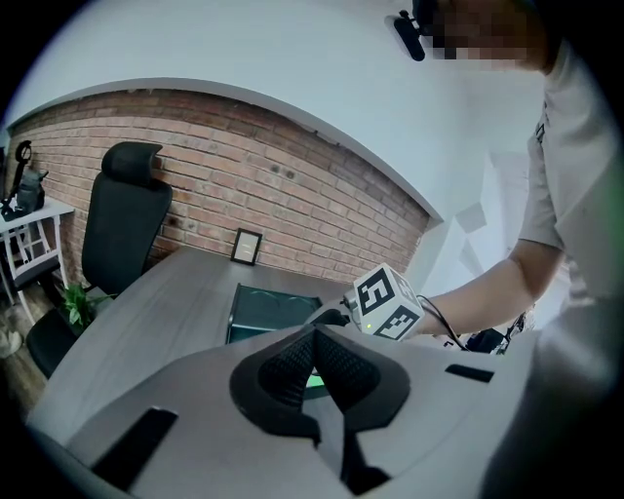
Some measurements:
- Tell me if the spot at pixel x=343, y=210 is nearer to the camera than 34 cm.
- no
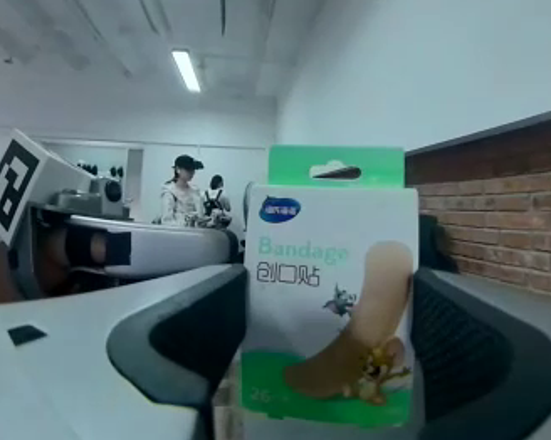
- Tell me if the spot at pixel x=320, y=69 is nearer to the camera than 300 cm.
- yes
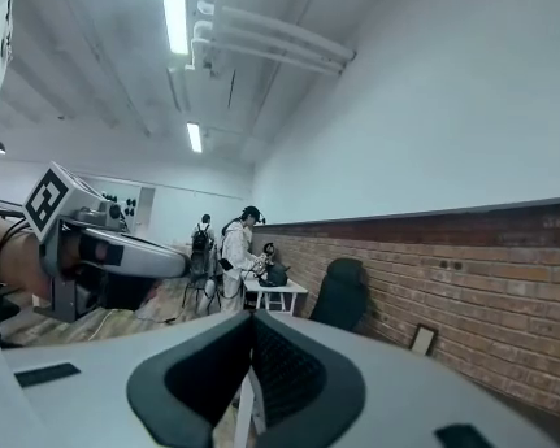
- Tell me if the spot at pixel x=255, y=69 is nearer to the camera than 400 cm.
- yes
